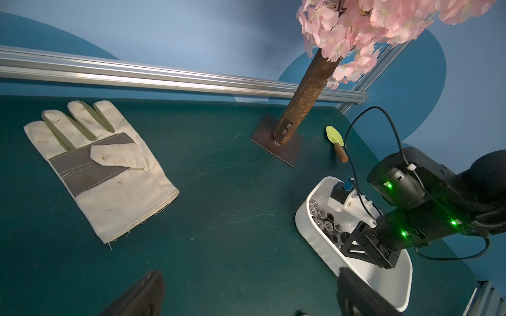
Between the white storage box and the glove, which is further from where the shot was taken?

The white storage box.

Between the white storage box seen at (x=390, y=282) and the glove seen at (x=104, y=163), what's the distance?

585 millimeters.

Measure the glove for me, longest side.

221 millimeters.

